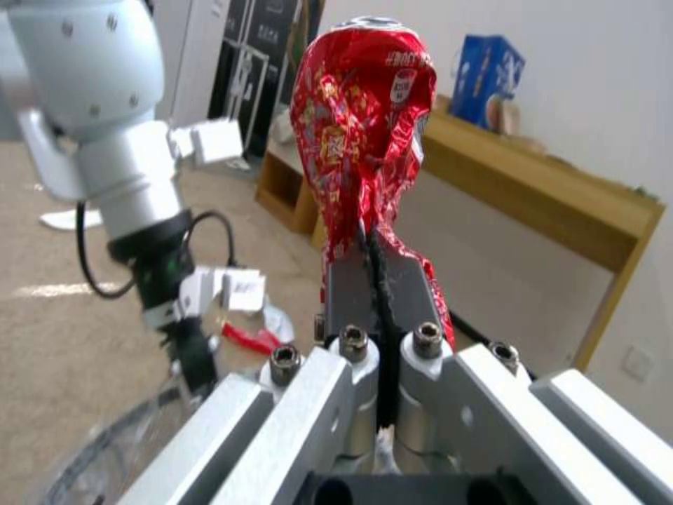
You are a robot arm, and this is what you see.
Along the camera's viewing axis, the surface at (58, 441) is 2.1 feet out.
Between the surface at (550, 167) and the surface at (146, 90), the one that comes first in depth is the surface at (146, 90).
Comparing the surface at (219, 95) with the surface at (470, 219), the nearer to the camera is the surface at (470, 219).
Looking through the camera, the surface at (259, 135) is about 10.6 feet away.
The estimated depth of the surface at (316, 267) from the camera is 6.0 feet.
